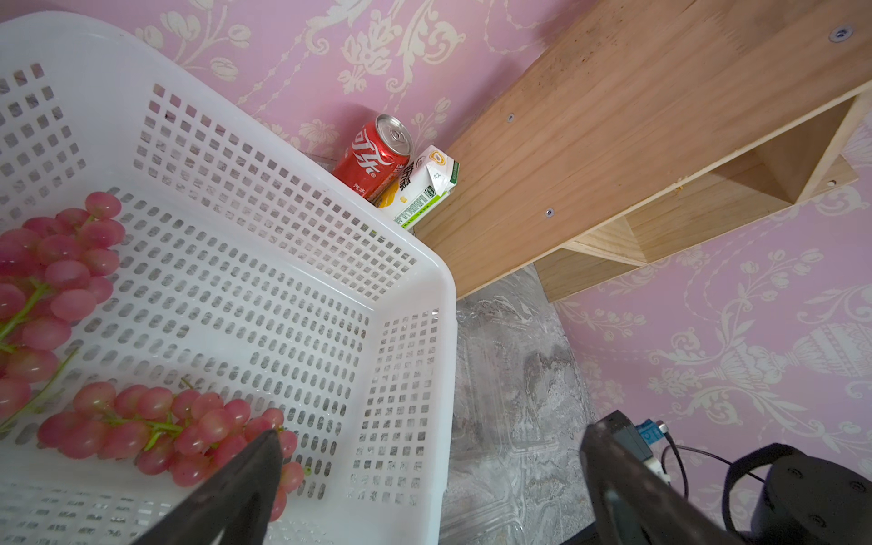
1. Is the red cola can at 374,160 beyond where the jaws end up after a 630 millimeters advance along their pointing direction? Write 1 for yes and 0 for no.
0
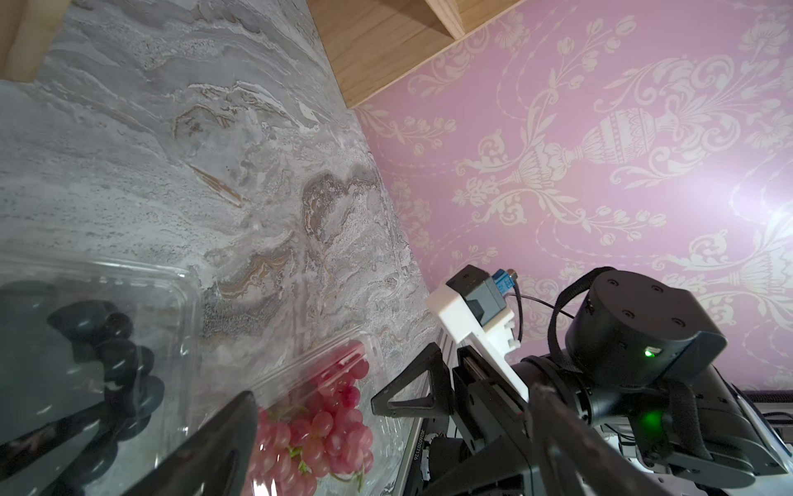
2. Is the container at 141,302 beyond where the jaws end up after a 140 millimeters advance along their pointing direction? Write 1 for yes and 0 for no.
0
